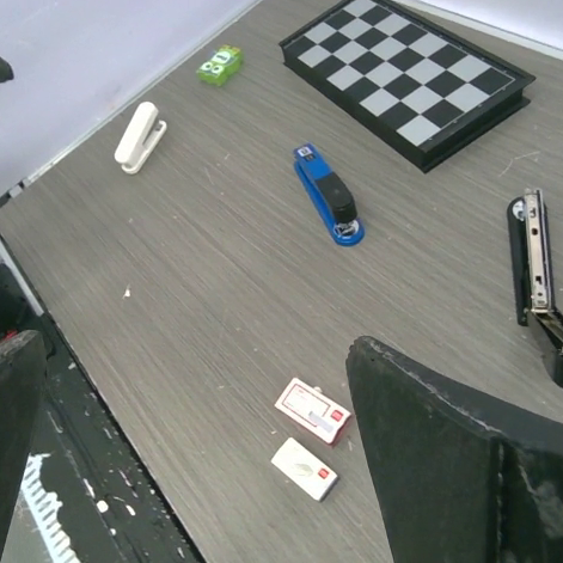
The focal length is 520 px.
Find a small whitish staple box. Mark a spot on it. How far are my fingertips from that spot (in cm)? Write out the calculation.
Where the fingertips would meet: pixel (195, 345), depth ≈ 14.9 cm
Small whitish staple box: pixel (312, 410), depth ≈ 51.0 cm
Ahead = object depth − fingertip depth = 51.0 − 14.9 = 36.1 cm
Right of the fingertips ≈ 10.8 cm
Down from the fingertips ≈ 10.8 cm
Distance = √(ahead² + right² + down²) = √(36.1² + 10.8² + 10.8²) = 39.2 cm
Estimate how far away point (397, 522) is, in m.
0.111
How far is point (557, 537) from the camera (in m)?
0.062
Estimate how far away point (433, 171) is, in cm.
61.8
